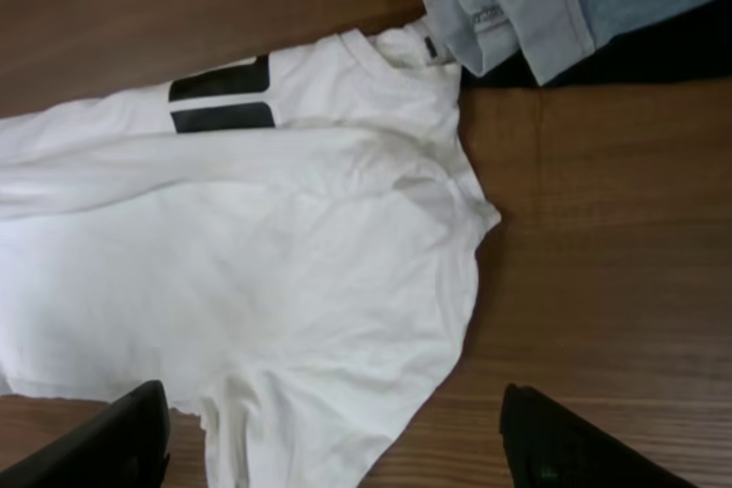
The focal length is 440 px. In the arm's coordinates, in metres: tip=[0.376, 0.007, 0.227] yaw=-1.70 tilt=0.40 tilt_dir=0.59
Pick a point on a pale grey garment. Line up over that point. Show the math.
Pale grey garment: at (557, 29)
Spot straight below the gripper: (433, 251)
Error right in the picture ≈ 0.066 m
Error up in the picture ≈ 0.131 m
Picture right, in the arm's axes = (cos(yaw), sin(yaw)) = (cos(-1.70), sin(-1.70)) = (-0.129, -0.992)
Picture up, in the arm's axes = (-sin(yaw), cos(yaw)) = (0.992, -0.129)
Move = error right × picture right + error up × picture up = 0.066 × (-0.129, -0.992) + 0.131 × (0.992, -0.129) = (0.121, -0.082) m
Target = tip + move = (0.376, 0.007) + (0.121, -0.082) = (0.497, -0.075) m
Length of the move = √(0.121² + (-0.082)²) = 0.146 m
Lined up before moving (within 0.02 m)? 0.146 ≥ 0.02, so no
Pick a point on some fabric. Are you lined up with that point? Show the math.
Fabric: at (232, 263)
Spot straight below the gripper: (433, 251)
Error right in the picture ≈ -0.169 m
Error up in the picture ≈ -0.020 m
Picture right, in the arm's axes = (cos(yaw), sin(yaw)) = (cos(-1.70), sin(-1.70)) = (-0.129, -0.992)
Picture up, in the arm's axes = (-sin(yaw), cos(yaw)) = (0.992, -0.129)
Move = error right × picture right + error up × picture up = -0.169 × (-0.129, -0.992) + (-0.020) × (0.992, -0.129) = (0.002, 0.170) m
Target = tip + move = (0.376, 0.007) + (0.002, 0.170) = (0.378, 0.177) m
Length of the move = √(0.002² + 0.170²) = 0.170 m
Lined up (within 0.02 m)? 0.170 ≥ 0.02, so no
